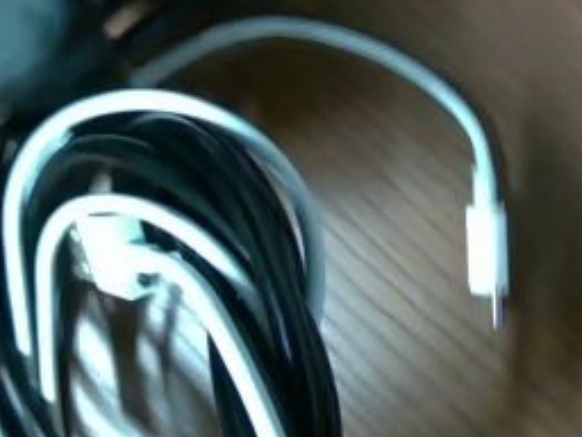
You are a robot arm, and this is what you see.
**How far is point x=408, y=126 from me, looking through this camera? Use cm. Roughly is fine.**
16 cm

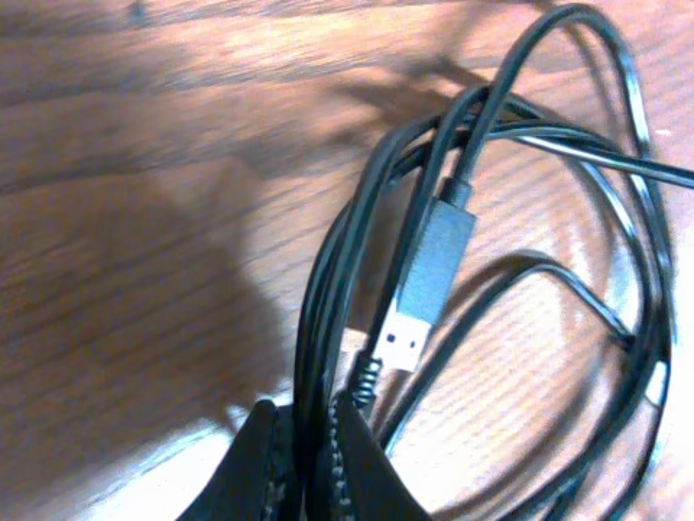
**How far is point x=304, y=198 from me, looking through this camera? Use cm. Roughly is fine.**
11 cm

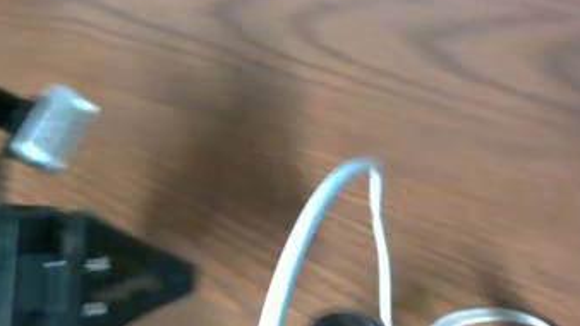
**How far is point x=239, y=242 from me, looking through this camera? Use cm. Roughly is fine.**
42 cm

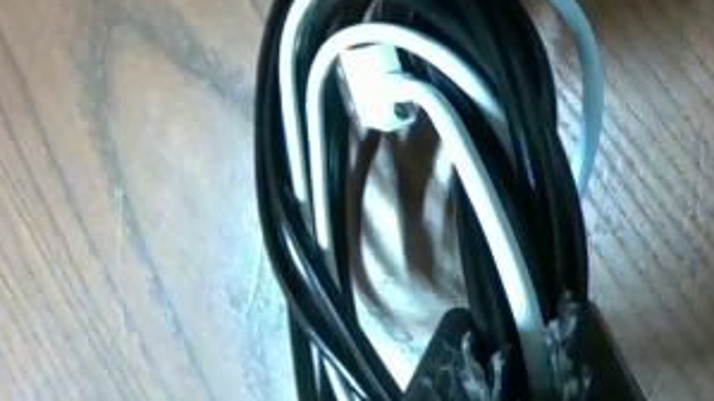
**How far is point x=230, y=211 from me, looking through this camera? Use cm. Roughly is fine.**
23 cm

